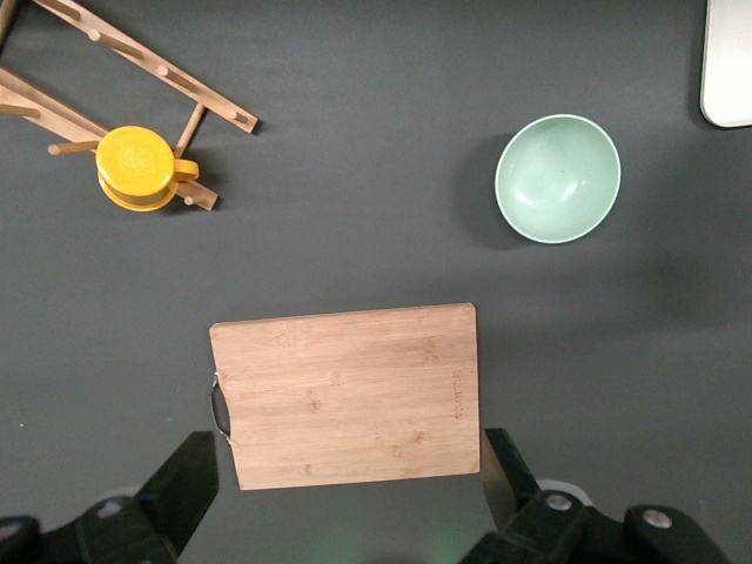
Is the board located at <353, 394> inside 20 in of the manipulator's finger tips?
Yes
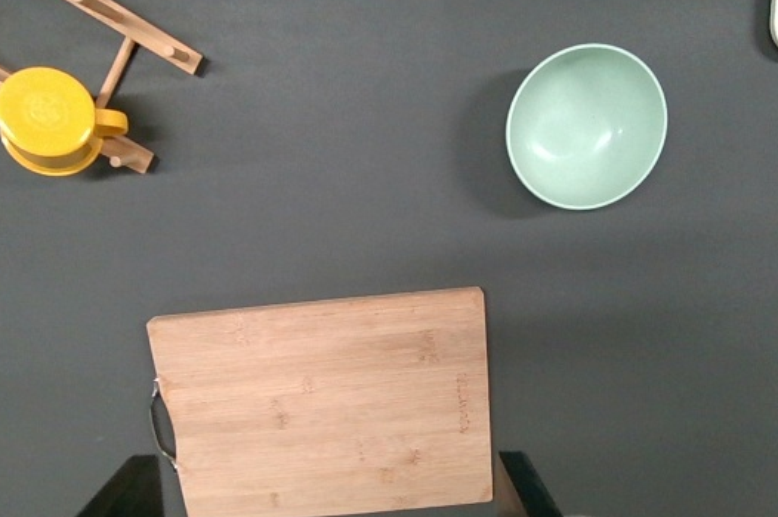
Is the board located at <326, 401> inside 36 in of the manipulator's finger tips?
Yes
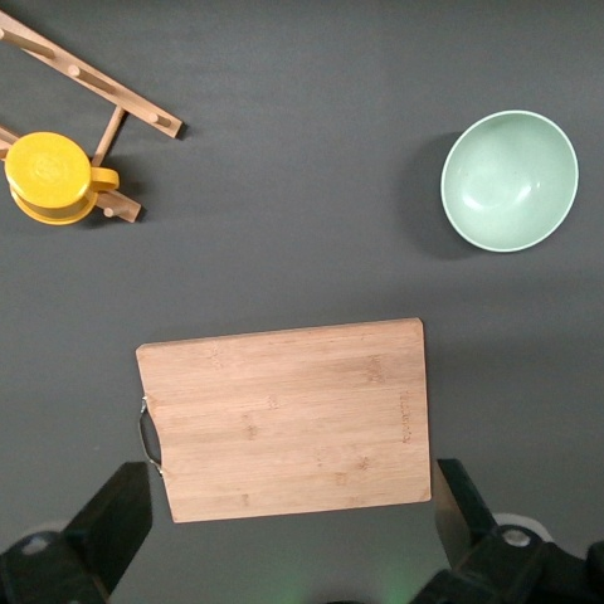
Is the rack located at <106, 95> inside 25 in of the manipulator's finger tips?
Yes
